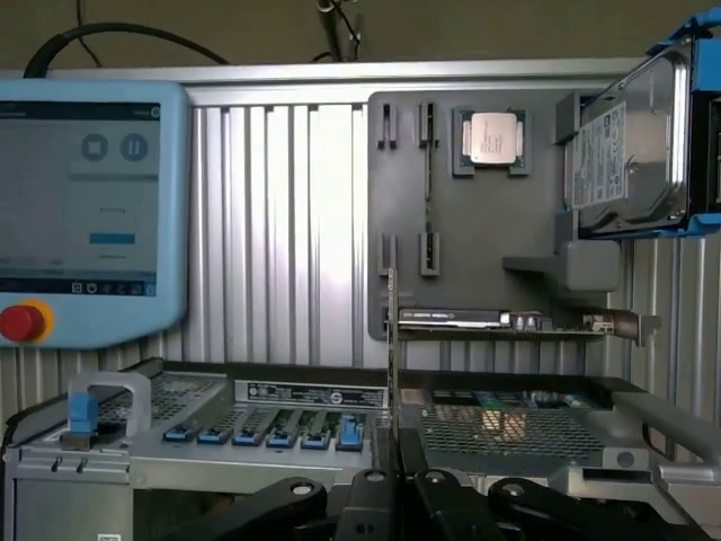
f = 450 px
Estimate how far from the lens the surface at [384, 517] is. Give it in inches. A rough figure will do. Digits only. 3
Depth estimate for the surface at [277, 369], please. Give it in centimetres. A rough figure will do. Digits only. 39
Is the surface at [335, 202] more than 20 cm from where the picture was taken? yes
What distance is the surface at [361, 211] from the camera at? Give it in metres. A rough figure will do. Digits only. 0.40
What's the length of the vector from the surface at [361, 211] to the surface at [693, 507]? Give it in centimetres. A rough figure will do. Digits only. 30
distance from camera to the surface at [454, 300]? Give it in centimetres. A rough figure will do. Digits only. 39
